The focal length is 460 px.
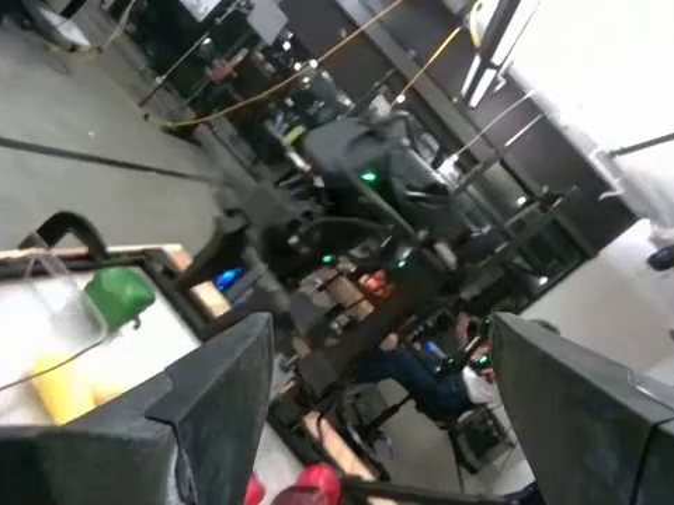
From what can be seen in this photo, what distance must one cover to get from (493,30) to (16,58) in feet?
9.71

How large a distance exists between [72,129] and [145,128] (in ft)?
3.57

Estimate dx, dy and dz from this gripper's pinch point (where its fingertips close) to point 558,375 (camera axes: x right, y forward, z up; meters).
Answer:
(0.027, -0.033, -0.001)

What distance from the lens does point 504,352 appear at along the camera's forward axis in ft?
0.31

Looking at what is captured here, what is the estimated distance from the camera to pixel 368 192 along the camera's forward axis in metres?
0.38

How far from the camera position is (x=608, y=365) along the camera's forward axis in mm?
75

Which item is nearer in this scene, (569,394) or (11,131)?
(569,394)

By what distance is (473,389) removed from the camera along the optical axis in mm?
2313

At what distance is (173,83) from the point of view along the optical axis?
427.1 centimetres

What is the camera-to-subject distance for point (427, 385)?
2193 mm

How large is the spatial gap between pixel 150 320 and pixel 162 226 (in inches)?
91.75

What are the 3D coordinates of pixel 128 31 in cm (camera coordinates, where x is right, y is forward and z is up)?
(-197.3, 429.9, 209.1)

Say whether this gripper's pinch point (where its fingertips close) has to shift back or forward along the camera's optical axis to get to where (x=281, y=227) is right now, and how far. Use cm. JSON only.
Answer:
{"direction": "forward", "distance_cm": 29.1}

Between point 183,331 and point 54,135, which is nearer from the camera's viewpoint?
point 183,331

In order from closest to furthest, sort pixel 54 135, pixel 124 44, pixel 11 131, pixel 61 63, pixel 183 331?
pixel 183 331, pixel 11 131, pixel 54 135, pixel 61 63, pixel 124 44

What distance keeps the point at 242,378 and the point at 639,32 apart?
357.0 cm

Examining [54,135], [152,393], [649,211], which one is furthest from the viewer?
[649,211]

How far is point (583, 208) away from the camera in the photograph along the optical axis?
4042mm

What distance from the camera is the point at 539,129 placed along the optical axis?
13.089 ft

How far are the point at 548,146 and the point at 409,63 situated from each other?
56.38 inches

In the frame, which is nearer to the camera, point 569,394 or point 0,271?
point 569,394

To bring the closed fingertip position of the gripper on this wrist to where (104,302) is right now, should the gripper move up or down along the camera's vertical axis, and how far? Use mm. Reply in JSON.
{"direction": "down", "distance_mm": 45}

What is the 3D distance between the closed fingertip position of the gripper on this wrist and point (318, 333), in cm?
28.1

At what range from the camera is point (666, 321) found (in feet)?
12.81

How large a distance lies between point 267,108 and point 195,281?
12.820 feet

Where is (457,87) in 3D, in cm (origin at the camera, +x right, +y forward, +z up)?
(106.5, 403.3, 146.4)

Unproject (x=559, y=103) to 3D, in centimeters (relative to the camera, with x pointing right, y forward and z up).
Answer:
(189.9, 385.9, 127.6)
